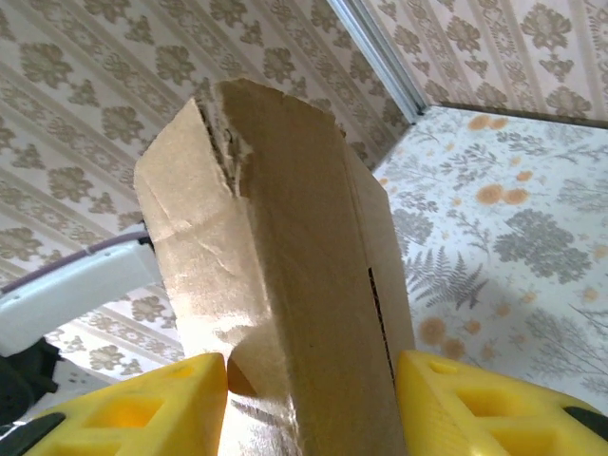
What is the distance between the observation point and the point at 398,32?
0.719 m

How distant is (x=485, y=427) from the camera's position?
5.8 centimetres

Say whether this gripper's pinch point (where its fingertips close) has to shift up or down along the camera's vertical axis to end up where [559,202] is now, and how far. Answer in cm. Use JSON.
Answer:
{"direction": "up", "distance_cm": 7.0}

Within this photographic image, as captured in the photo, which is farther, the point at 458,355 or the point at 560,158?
the point at 560,158

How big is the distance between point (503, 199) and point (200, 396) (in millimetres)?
595

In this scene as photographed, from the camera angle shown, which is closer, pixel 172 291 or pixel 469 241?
pixel 172 291

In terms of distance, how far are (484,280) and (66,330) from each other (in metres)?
0.780

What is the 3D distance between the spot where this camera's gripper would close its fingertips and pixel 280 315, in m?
0.019

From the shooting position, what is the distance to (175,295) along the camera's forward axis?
4.71 inches

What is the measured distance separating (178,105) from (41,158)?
0.245 m

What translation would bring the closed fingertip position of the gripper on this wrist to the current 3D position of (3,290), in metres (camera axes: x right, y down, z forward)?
(-0.321, 0.030, 0.293)

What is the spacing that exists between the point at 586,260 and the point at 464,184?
0.231m

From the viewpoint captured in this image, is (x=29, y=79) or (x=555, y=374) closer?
(x=555, y=374)

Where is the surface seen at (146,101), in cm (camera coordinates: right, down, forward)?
(-28.5, -22.5, 65.6)

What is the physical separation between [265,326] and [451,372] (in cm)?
4.2

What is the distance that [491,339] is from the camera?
465 millimetres

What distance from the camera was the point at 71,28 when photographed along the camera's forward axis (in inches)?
22.64

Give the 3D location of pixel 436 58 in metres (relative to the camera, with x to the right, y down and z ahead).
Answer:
(0.248, -0.324, 0.704)

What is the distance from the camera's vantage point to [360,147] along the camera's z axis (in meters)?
0.876

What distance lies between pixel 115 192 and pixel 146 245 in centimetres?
37.0

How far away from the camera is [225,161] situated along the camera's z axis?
8.8 cm

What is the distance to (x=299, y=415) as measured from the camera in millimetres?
84

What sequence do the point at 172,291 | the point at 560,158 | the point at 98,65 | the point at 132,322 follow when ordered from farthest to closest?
the point at 132,322 → the point at 98,65 → the point at 560,158 → the point at 172,291

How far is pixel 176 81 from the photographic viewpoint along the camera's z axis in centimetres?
66.4

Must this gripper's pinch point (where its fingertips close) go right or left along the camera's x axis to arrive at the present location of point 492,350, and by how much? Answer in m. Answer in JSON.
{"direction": "right", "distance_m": 0.230}

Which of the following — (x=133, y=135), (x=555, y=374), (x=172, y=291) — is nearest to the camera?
(x=172, y=291)

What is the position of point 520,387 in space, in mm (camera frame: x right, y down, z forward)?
(40, 30, 69)
